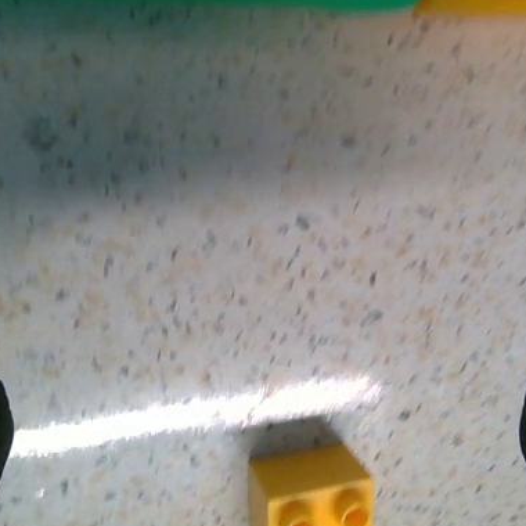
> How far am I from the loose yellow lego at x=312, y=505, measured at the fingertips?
2.7 inches.
